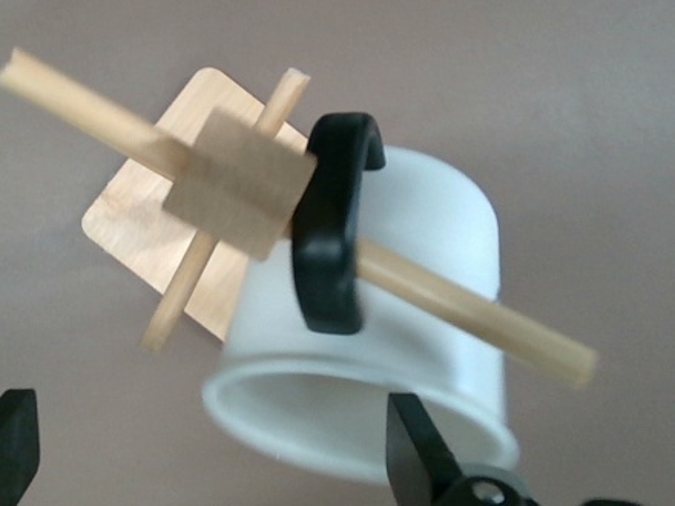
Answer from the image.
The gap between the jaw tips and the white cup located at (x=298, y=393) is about 2 inches.
